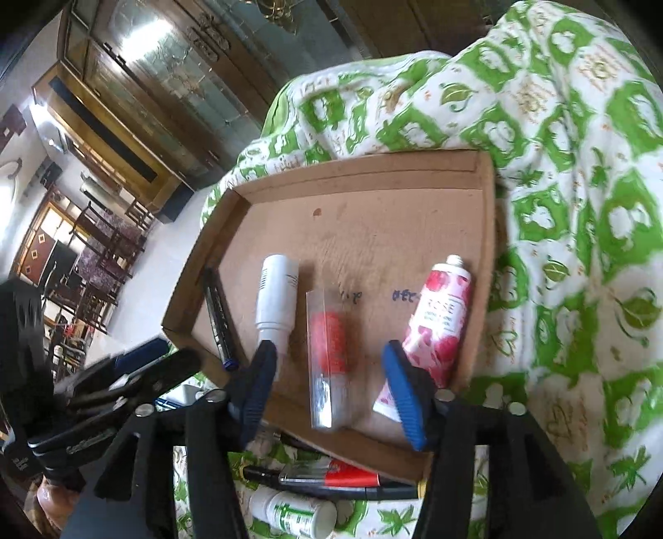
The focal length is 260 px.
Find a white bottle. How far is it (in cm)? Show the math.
Pixel: (277, 294)
Endpoints: (256, 308), (295, 311)
Size in the image = √((295 − 256)² + (311 − 308)²) = 39 px
Real size ≈ 3.2 cm
Distance = focal length × real size / size in the image = 260 × 3.2 / 39 = 21.3 cm
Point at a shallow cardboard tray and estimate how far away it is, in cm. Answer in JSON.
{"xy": [364, 225], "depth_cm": 22.3}
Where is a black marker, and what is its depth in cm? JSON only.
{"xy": [210, 277], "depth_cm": 29.6}
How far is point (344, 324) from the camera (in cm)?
18.8
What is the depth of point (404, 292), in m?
0.178
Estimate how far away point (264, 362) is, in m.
0.099
